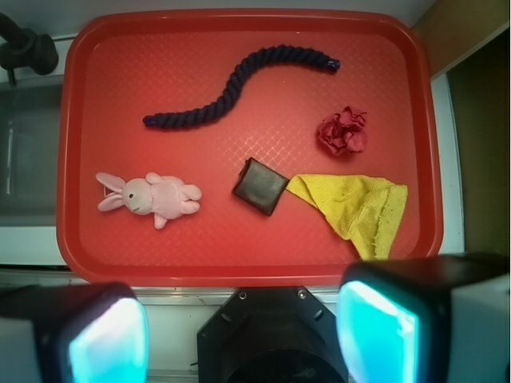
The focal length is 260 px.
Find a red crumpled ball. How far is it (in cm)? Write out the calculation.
Position in the image: (343, 132)
Edge pixels: (317, 130), (364, 130)
Size in pixels = 364 - 317 = 47 px
Physical size ≈ 4.5 cm
Distance from the camera = focal length * physical size / size in pixels = 260 * 4.5 / 47 = 24.9 cm
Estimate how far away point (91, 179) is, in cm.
26.9
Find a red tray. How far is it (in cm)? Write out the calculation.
Position in the image: (239, 263)
Edge pixels: (60, 148), (437, 148)
Size in pixels = 437 - 60 = 377 px
Physical size ≈ 38.8 cm
Distance from the camera = focal length * physical size / size in pixels = 260 * 38.8 / 377 = 26.8 cm
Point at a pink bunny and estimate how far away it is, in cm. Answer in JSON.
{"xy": [148, 195], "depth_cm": 24.1}
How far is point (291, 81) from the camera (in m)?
0.276
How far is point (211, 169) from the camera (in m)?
0.269
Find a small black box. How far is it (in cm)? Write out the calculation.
Position in the image: (261, 185)
Edge pixels: (240, 176), (279, 198)
Size in pixels = sqrt((279 - 240)^2 + (198 - 176)^2) = 45 px
Physical size ≈ 4.3 cm
Distance from the camera = focal length * physical size / size in pixels = 260 * 4.3 / 45 = 24.8 cm
